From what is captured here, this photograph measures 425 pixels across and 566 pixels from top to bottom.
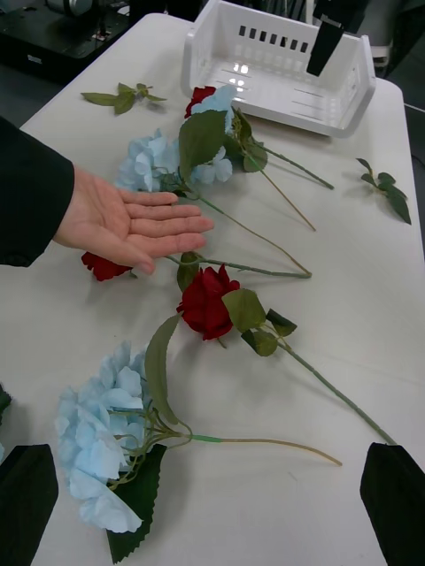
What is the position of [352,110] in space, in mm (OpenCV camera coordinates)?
(284, -345, 687)

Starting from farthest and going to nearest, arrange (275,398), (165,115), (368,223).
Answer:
(165,115), (368,223), (275,398)

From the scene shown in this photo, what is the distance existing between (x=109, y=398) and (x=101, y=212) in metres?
0.173

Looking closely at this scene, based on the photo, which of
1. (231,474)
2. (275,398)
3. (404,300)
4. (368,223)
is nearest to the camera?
(231,474)

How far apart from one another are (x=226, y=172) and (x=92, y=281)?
255 millimetres

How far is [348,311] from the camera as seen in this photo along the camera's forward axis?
0.490m

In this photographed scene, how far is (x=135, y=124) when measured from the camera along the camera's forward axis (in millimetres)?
662

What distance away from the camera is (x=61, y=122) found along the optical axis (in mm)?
631

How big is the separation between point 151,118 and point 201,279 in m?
0.440

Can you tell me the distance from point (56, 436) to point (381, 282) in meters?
0.482

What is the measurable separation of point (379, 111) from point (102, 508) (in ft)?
3.192

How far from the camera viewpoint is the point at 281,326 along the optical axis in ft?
1.278

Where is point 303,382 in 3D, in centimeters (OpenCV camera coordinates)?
(11.3, 12.1, 42.1)

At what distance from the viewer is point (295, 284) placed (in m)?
0.503

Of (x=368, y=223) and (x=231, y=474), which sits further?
(x=368, y=223)

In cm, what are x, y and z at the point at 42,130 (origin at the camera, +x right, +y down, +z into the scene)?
(-29.8, -27.2, 61.0)

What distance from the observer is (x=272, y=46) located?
2.687ft

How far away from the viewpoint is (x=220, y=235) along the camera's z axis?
53.5 centimetres

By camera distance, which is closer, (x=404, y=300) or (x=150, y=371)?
(x=150, y=371)

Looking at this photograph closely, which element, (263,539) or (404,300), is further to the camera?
(404,300)

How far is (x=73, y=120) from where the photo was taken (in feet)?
2.098

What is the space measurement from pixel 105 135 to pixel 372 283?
524 millimetres

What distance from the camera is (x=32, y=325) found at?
0.409 m
